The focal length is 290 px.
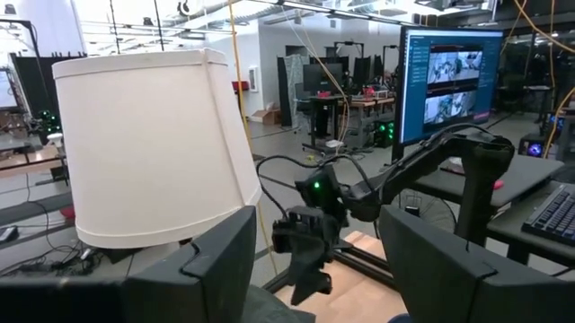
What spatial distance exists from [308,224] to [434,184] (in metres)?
0.783

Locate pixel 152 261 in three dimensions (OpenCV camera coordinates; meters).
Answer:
(-1.030, 0.728, 2.163)

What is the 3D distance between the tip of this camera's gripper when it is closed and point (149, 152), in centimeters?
26.0

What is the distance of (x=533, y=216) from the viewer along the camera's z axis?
0.883 meters

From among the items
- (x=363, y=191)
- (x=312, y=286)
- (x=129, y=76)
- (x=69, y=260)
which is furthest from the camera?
(x=69, y=260)

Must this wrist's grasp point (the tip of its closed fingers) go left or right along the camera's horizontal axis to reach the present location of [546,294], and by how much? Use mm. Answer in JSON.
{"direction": "right", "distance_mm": 29}

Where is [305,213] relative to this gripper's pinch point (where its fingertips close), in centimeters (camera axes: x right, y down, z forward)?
(1.3, 5.6, 33.3)

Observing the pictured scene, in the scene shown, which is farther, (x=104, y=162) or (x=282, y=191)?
(x=282, y=191)

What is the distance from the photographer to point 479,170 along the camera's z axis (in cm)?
52.1

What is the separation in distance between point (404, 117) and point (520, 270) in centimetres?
107.9

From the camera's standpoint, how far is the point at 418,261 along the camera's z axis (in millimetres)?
80

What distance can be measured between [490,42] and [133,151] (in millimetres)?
1484

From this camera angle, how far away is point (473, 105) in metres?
1.311

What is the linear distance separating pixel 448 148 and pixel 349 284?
44.6cm

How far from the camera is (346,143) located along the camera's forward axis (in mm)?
4956

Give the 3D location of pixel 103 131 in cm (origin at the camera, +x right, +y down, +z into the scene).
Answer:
(-19.5, -3.5, 30.2)

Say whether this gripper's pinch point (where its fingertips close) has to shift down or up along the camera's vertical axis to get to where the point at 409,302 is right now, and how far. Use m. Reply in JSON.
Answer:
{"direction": "down", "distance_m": 0.022}

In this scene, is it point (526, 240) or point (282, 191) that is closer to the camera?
point (526, 240)

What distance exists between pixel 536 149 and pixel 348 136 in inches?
98.20

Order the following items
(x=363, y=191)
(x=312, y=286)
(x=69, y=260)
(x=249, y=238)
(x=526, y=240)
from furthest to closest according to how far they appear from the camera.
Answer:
(x=69, y=260) > (x=526, y=240) > (x=363, y=191) > (x=312, y=286) > (x=249, y=238)

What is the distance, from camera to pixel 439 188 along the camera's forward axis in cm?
102.1

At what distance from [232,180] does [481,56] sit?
1.337 meters

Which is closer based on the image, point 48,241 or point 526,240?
point 526,240

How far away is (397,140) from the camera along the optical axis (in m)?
1.092

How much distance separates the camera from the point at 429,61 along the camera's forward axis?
1.050 m

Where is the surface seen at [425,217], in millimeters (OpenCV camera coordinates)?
(919, 360, 1960)

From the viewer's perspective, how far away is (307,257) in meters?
0.441
